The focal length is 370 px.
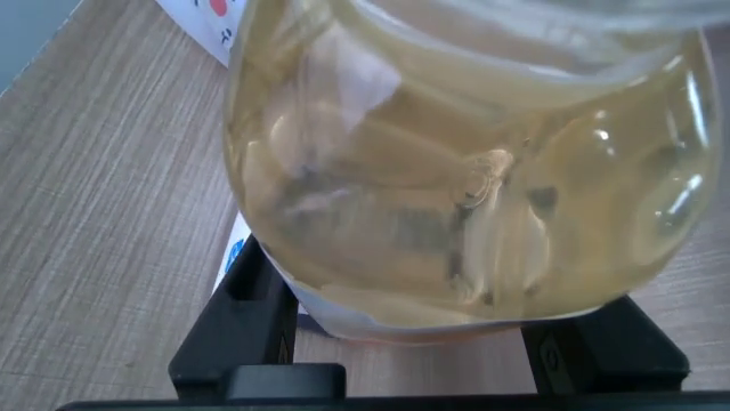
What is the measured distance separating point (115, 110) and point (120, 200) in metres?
0.06

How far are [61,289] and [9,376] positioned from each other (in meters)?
0.04

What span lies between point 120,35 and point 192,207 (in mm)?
129

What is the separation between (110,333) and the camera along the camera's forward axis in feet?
0.58

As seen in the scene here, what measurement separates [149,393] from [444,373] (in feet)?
0.69

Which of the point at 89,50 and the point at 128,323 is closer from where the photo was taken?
the point at 128,323

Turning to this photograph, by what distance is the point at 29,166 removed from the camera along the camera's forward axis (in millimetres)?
185

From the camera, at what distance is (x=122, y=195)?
0.20 m

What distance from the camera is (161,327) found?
191mm

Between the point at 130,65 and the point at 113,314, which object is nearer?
the point at 113,314

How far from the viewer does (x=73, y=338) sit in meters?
0.17

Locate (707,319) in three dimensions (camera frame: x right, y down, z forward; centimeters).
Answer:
(26.3, 9.1, 28.4)

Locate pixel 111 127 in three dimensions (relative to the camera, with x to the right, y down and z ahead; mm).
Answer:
(-151, -44, 217)

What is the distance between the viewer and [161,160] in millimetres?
227

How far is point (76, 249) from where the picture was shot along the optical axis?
0.18 m

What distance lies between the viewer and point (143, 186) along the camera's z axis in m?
0.21

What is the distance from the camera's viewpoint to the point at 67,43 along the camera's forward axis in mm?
223

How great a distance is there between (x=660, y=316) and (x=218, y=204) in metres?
0.36

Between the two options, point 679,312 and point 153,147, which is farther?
point 679,312

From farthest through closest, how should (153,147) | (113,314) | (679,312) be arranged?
(679,312), (153,147), (113,314)

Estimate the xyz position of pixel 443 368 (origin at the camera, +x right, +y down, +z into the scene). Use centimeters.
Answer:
(6.1, 13.4, 29.5)

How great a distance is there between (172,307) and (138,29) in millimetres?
195

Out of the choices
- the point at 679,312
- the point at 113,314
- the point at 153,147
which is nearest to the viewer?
the point at 113,314
